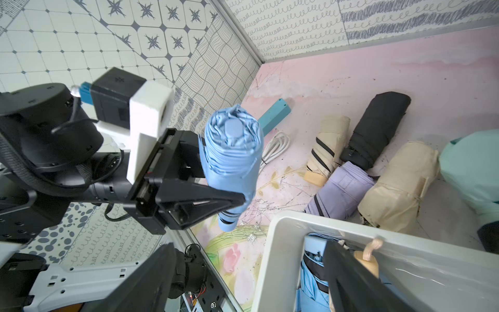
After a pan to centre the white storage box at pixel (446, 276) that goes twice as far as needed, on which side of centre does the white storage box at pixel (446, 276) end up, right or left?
Left
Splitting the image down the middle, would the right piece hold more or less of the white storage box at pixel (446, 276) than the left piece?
More
